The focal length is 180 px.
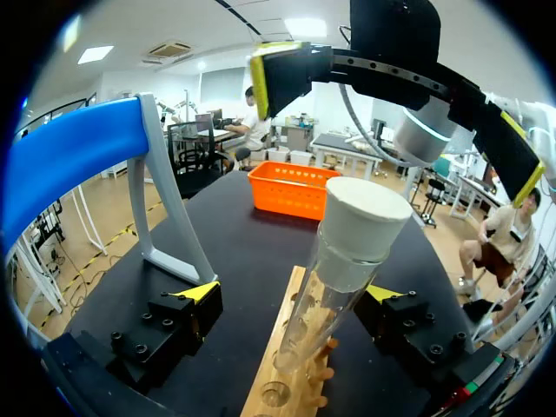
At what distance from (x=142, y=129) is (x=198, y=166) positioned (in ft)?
5.481

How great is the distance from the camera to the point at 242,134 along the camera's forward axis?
6.982 feet

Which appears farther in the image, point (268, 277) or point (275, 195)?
point (275, 195)

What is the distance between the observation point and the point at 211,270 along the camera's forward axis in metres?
0.248

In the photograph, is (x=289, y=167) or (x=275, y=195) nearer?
(x=275, y=195)

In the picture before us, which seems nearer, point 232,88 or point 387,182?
point 387,182

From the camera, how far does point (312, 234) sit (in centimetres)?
39.3

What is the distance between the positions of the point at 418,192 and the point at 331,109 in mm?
3064

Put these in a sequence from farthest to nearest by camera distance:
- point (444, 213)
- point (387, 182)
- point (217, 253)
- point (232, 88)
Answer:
point (232, 88), point (387, 182), point (444, 213), point (217, 253)

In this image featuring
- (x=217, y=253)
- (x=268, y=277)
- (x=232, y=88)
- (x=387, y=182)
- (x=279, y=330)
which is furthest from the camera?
(x=232, y=88)

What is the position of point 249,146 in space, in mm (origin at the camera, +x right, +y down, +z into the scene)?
(-490, -936, 2288)

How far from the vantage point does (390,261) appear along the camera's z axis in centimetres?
33.9

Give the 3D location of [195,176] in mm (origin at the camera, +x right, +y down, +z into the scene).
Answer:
(-798, -350, 1439)

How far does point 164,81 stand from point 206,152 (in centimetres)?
446.1

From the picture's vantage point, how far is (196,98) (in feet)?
15.633

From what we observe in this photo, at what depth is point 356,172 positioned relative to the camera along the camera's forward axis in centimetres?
360.3

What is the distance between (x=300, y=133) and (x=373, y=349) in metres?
3.752

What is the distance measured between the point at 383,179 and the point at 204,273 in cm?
399.4

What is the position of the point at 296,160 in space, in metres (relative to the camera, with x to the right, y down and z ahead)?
(0.195, -1.119, 3.521)

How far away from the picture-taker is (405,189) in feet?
6.626

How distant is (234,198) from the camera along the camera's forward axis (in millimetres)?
501

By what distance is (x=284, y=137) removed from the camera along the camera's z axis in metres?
3.682

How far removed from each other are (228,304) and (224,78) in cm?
631.0
